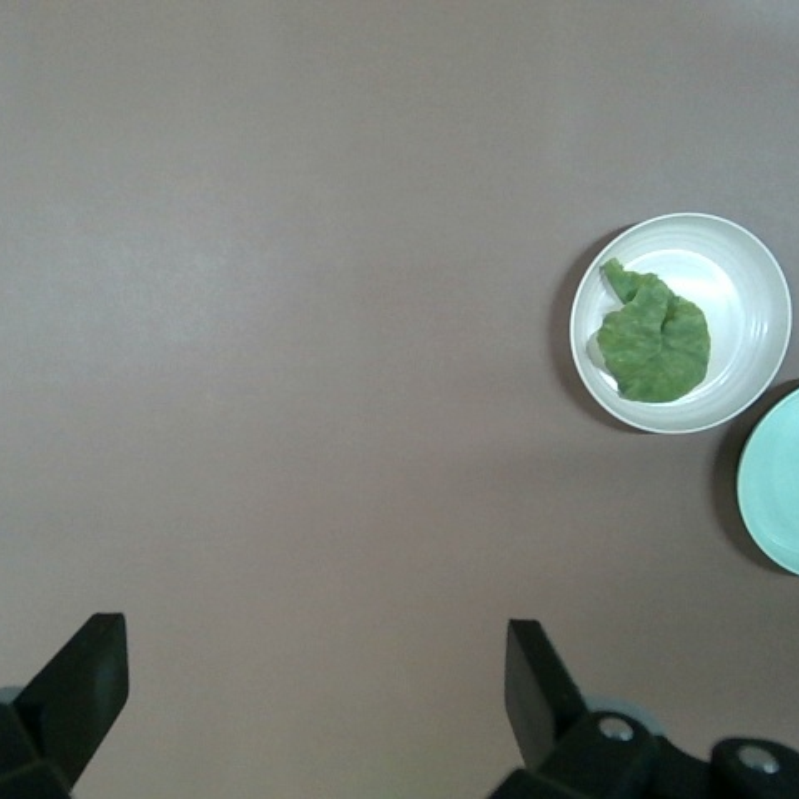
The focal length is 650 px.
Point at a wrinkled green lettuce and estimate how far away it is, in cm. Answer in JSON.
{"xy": [655, 342], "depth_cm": 58.5}
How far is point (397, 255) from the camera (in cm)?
59.8
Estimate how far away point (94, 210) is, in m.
0.60
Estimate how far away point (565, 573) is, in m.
0.64
